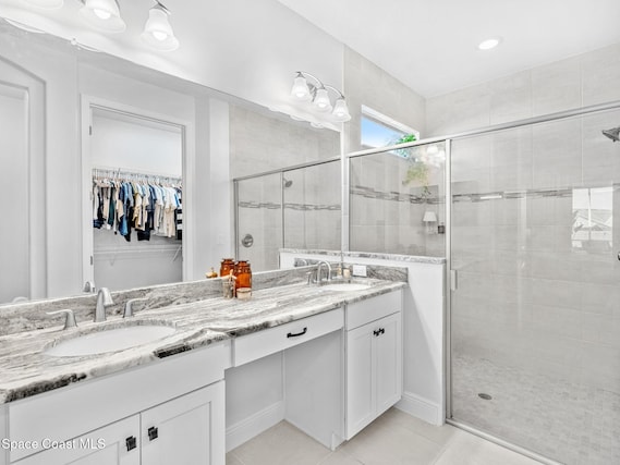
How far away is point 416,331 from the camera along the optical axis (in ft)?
6.97

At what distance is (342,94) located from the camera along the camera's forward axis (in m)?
2.56

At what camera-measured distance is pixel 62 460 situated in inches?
32.8

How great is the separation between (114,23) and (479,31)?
2.28 meters

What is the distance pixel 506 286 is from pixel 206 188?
1845mm

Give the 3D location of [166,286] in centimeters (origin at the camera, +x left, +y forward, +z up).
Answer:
(66, 153, -25)

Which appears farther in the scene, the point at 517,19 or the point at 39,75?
the point at 517,19

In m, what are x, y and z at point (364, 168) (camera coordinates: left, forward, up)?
(-0.40, 2.49, 0.47)

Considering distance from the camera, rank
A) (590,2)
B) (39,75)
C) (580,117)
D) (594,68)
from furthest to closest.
1. (594,68)
2. (590,2)
3. (580,117)
4. (39,75)

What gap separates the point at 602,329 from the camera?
1773 millimetres

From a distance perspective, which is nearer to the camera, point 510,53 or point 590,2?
point 590,2

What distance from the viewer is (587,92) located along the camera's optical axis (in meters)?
2.55

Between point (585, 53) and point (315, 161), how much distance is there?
7.24 feet

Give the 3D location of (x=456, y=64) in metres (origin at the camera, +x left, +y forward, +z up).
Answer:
(-1.21, 2.81, 1.39)

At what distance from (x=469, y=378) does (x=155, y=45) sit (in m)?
2.48

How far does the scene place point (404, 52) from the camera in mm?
2662

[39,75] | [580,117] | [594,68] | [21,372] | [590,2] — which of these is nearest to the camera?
[21,372]

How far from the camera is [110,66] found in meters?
1.38

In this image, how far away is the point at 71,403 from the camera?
0.84 metres

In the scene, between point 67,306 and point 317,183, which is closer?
point 67,306

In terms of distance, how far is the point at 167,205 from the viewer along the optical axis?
1549mm

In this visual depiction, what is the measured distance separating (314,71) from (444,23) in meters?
0.92

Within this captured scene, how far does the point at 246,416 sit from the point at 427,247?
1477 millimetres
